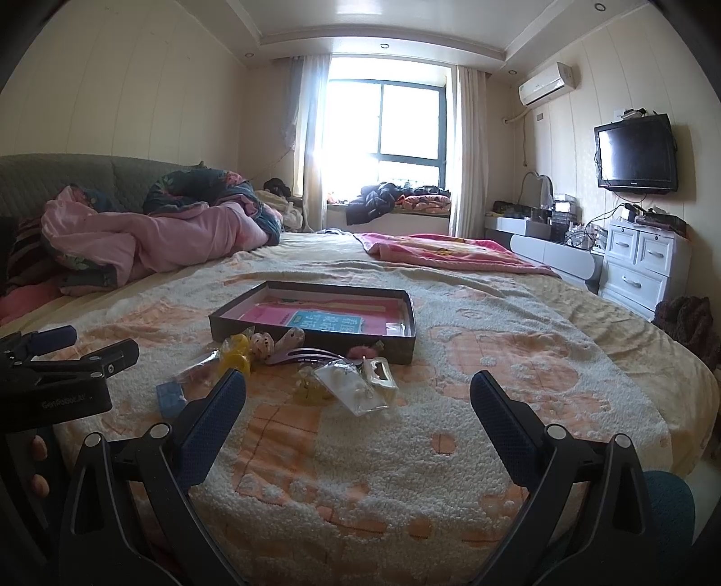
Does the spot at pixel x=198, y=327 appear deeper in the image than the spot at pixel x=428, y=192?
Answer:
No.
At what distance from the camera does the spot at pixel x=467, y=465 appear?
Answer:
Seen from the camera, the spot at pixel x=467, y=465 lies at a depth of 19 centimeters.
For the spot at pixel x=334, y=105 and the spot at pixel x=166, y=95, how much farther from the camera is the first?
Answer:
Relative to the camera, the spot at pixel x=334, y=105 is deeper than the spot at pixel x=166, y=95 by 172 centimeters.
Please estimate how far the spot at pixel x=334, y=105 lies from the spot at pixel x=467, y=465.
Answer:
From the spot at pixel x=334, y=105 to the spot at pixel x=467, y=465 it is 397 centimeters.
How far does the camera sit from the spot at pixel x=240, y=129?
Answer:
The camera is separated from the spot at pixel x=240, y=129 by 269 centimeters.
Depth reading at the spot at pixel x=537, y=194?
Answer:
The spot at pixel x=537, y=194 has a depth from the camera of 237 centimeters.
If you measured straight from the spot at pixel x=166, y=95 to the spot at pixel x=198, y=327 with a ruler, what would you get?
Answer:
Between the spot at pixel x=166, y=95 and the spot at pixel x=198, y=327, the distance is 228 centimeters.
